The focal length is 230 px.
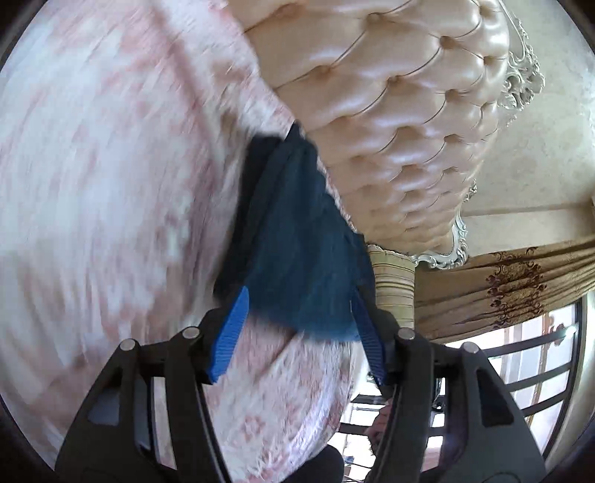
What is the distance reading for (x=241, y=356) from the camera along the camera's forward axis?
0.516 feet

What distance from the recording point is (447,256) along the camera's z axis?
1184mm

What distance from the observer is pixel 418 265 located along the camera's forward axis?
1266 mm

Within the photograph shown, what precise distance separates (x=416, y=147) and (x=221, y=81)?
1.649ft

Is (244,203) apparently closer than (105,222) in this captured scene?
No

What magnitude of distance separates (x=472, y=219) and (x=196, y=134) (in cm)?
166.4

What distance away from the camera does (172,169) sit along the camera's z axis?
12.4cm

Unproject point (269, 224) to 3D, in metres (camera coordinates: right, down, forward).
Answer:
(-0.025, -0.008, 0.182)

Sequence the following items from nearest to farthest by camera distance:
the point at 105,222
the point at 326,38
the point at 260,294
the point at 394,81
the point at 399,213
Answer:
the point at 105,222 → the point at 260,294 → the point at 326,38 → the point at 394,81 → the point at 399,213

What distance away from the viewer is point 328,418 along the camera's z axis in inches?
11.05

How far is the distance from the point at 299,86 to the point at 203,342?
0.45m

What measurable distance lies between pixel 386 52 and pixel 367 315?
0.43 m

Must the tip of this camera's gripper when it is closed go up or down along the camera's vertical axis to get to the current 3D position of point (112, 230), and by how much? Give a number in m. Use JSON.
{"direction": "up", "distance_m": 0.037}

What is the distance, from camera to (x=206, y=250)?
16.4 cm

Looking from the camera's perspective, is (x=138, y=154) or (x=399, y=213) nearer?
(x=138, y=154)

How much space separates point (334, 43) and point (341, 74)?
2.63 inches

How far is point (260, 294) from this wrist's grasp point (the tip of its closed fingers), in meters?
0.06

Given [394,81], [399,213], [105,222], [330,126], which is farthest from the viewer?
[399,213]

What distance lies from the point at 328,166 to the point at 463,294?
3.690 feet

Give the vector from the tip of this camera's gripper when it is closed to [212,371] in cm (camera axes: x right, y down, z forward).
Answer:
(-2.9, 1.1, -6.8)

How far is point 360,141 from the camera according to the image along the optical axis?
0.50 meters

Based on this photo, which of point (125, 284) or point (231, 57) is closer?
point (125, 284)

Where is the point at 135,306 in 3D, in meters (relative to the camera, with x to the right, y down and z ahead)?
(-0.084, 0.037, 0.091)

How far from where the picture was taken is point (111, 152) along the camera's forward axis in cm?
7.9

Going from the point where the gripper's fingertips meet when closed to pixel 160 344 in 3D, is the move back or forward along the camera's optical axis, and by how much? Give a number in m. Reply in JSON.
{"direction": "back", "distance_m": 0.061}

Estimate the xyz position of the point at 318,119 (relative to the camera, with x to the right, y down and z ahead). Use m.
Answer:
(0.039, -0.249, 0.451)

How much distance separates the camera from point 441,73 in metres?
0.31
